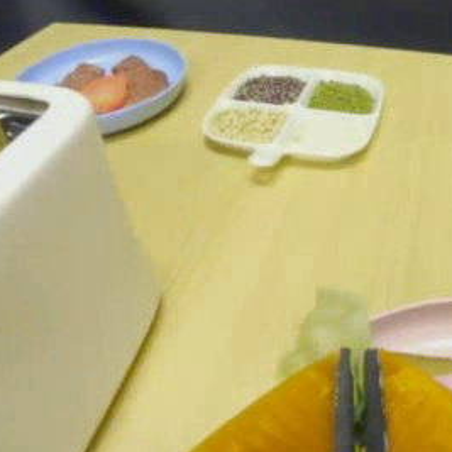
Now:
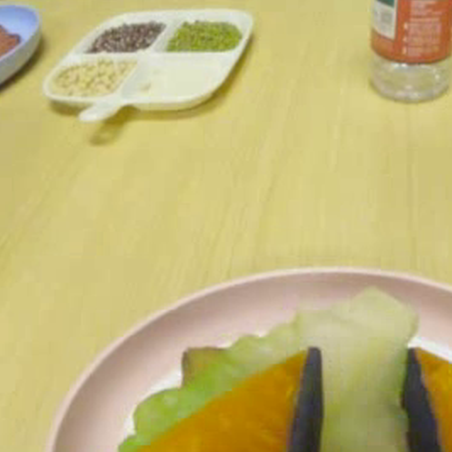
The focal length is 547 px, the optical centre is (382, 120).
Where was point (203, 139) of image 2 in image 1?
[351, 189]
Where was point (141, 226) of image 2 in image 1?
[309, 259]
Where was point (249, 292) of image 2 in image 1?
[420, 315]
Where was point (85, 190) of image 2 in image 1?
[253, 225]
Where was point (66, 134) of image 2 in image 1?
[227, 172]
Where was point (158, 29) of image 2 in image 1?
[299, 85]
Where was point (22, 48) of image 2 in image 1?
[173, 87]
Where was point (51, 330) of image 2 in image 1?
[237, 340]
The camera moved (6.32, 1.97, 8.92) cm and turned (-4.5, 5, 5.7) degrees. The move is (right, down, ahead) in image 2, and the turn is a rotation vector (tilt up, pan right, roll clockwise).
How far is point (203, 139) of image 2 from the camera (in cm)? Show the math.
In image 1: (351, 189)
Lens distortion: too large to triangulate
Depth ≈ 35.9 cm
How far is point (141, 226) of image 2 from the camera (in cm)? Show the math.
In image 1: (309, 259)
Lens distortion: too large to triangulate
Depth ≈ 28.4 cm
